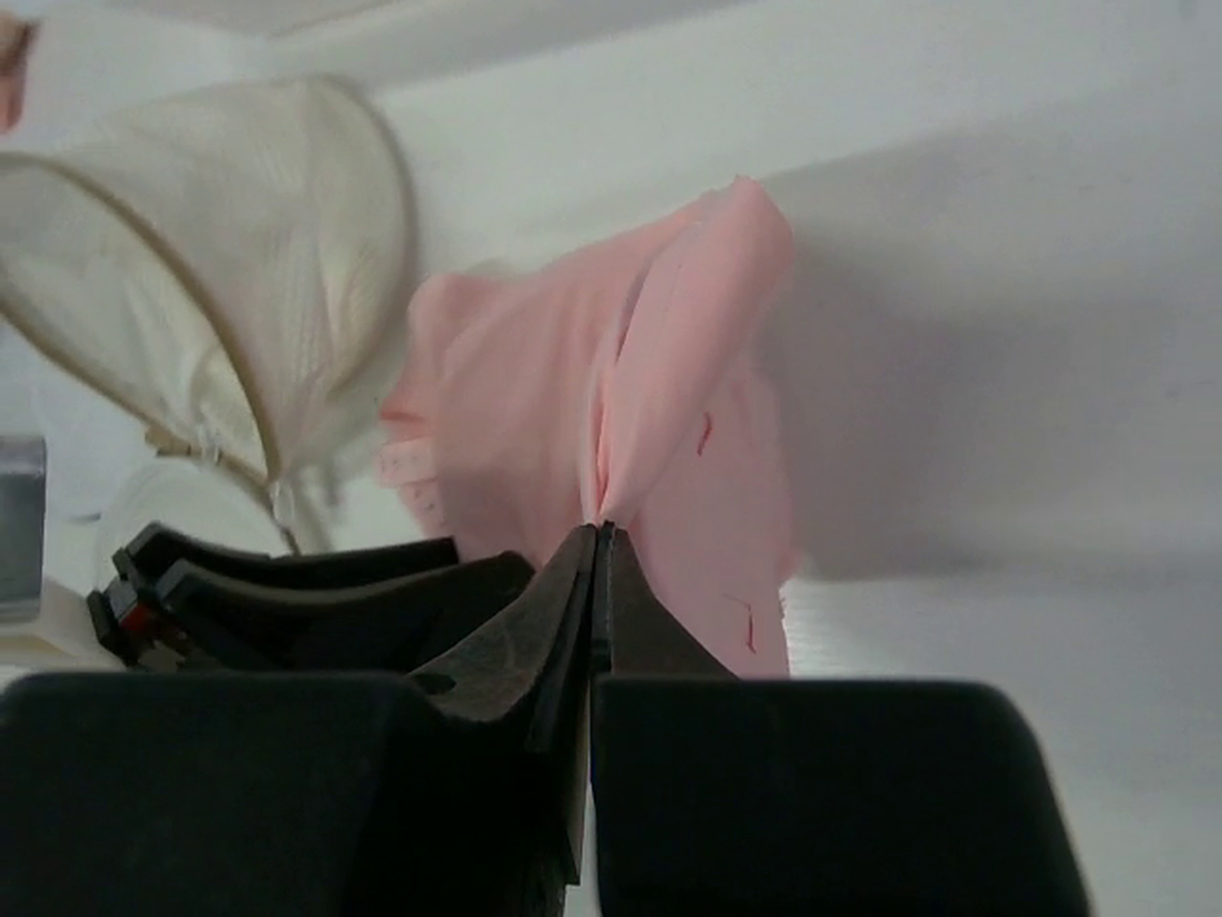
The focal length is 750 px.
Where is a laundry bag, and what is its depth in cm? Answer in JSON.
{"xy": [230, 230], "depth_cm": 28.2}
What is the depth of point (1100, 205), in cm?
24.3
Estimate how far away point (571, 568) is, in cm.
11.7
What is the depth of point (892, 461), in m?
0.271
